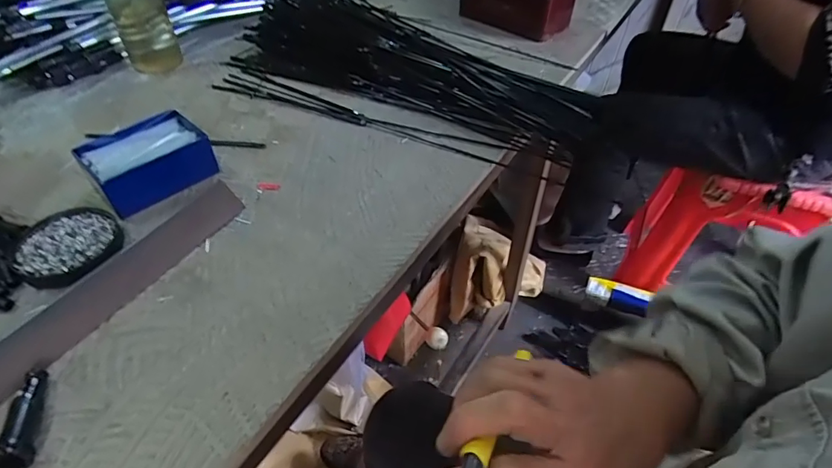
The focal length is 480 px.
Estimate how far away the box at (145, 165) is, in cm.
49.6
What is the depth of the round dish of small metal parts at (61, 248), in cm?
43.1
